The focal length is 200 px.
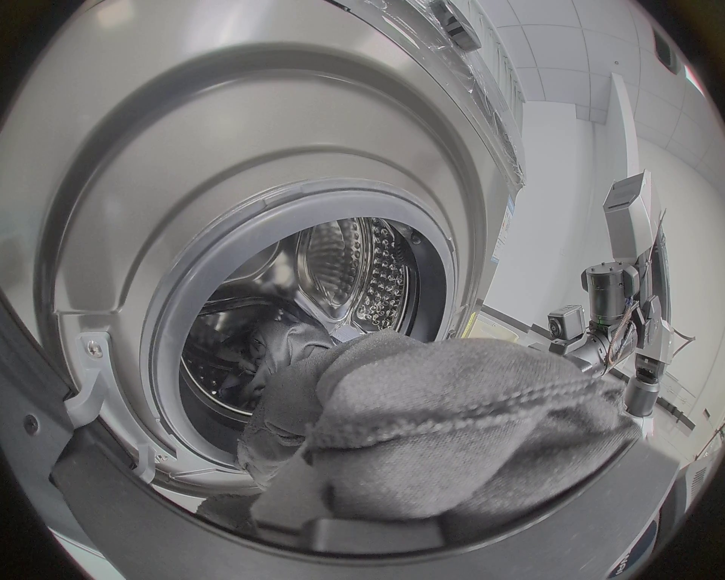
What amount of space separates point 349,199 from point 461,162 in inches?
4.95

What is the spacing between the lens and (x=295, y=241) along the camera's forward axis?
0.367m

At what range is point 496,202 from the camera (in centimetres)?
21.7

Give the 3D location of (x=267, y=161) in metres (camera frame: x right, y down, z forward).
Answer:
(-0.043, -0.058, 0.074)

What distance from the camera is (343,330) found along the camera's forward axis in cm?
51.1

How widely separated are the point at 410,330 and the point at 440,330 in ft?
0.175

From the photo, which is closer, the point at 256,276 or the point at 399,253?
the point at 399,253

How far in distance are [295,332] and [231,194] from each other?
261mm

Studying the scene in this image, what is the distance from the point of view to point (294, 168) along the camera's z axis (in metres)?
0.082

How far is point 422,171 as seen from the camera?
0.427ft

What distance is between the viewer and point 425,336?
278 millimetres

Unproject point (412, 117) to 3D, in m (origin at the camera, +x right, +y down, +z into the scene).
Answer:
(0.033, -0.115, 0.102)

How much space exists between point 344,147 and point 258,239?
0.067 m

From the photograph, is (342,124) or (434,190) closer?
(342,124)

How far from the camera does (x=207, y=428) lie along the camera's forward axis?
11.8cm

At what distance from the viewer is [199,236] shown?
67 millimetres

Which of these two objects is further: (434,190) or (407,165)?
(434,190)

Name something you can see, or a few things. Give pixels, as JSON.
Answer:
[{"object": "grey garment", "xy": [453, 431]}, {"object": "drum", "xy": [339, 279]}]
